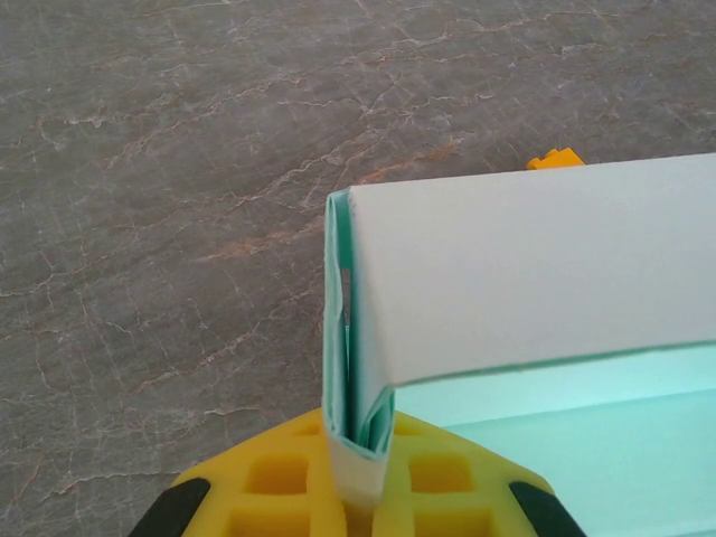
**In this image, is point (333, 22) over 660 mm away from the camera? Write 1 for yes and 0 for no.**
0

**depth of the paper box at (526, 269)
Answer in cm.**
5.7 cm.

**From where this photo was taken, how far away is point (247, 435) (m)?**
0.199 m.

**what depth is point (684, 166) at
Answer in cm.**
6.9 cm.

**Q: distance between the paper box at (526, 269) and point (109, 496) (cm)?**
20.2 cm.

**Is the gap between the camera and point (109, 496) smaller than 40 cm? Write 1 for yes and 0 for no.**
1

